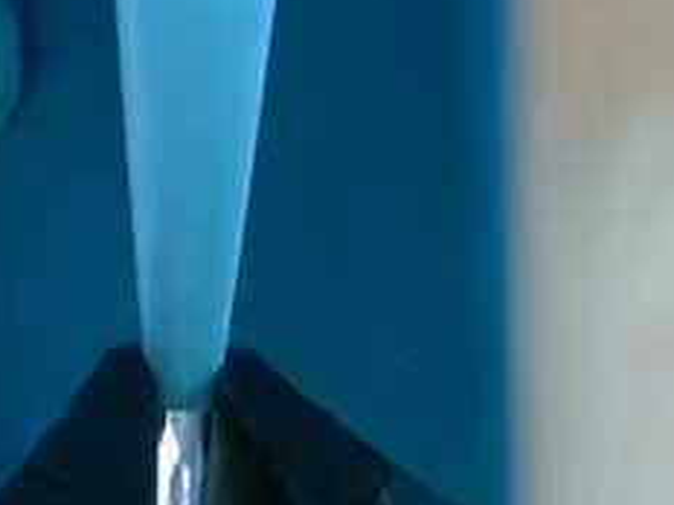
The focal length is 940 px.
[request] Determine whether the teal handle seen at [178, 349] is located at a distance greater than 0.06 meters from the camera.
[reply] Yes
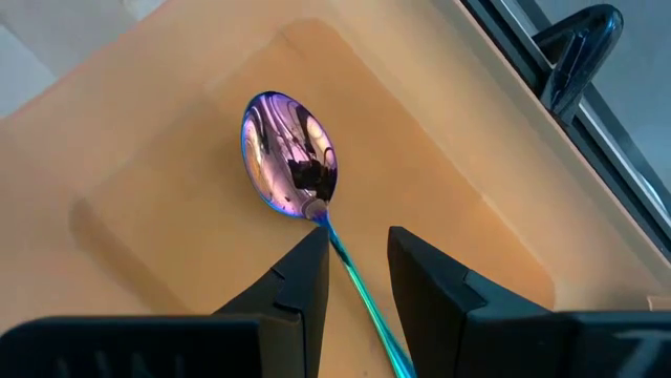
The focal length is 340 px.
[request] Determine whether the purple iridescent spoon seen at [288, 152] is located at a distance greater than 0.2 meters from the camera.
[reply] No
